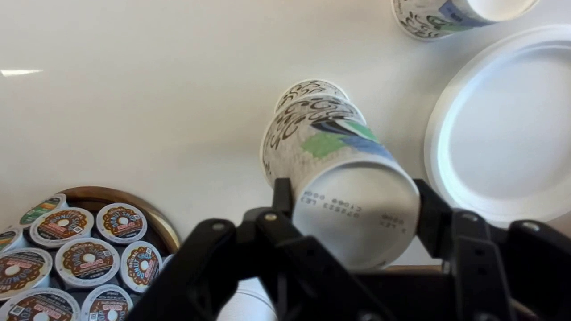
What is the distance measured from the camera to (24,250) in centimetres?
28.0

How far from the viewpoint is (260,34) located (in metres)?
0.331

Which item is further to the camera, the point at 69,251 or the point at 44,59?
the point at 44,59

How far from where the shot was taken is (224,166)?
1.251 ft

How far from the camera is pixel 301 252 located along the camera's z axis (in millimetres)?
95

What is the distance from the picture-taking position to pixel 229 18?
32.6 centimetres

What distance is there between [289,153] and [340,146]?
0.034 m

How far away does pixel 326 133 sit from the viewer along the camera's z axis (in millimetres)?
168

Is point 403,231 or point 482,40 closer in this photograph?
point 403,231

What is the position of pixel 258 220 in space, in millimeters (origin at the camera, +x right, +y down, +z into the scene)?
(-11, 22, 120)

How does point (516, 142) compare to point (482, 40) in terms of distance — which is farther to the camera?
point (516, 142)

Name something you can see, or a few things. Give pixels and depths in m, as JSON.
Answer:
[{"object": "plate", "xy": [508, 129], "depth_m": 0.366}]

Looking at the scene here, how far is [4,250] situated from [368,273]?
1.054 feet

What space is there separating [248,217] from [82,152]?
0.330 meters

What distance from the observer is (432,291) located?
88 mm

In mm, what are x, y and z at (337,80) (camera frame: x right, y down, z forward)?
(53, -87, 347)

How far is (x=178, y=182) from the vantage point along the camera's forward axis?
38.9 cm

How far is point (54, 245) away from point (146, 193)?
0.369 feet
